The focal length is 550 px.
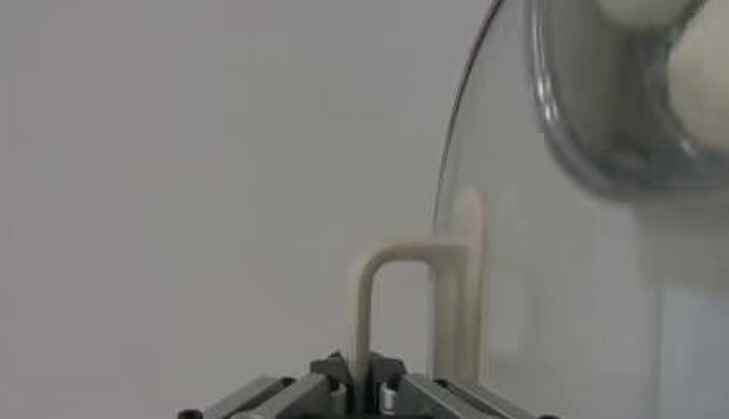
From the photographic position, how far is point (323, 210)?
0.54 meters

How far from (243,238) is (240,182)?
0.06 m

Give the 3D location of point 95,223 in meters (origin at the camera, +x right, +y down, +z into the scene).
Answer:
(-0.268, 0.014, 0.529)

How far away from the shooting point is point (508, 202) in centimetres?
54.1

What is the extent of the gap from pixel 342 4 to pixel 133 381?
42.9cm

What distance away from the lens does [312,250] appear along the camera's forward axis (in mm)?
542

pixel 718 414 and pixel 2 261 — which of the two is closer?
pixel 718 414

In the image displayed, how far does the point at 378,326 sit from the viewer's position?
0.55 m

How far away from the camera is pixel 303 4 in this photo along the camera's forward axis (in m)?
0.53

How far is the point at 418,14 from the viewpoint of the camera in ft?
1.75

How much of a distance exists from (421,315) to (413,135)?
0.18 m

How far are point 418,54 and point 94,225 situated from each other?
0.36 metres

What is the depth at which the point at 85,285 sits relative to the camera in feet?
1.74

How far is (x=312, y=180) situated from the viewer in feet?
1.77

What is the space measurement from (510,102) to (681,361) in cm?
28.1

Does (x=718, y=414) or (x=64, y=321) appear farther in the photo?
(x=64, y=321)

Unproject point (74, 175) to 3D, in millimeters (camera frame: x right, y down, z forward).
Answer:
(-288, -34, 525)

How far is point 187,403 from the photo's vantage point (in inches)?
21.39

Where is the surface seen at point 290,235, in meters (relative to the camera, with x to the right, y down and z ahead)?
(-0.074, 0.026, 0.540)

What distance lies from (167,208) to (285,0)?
0.760 feet
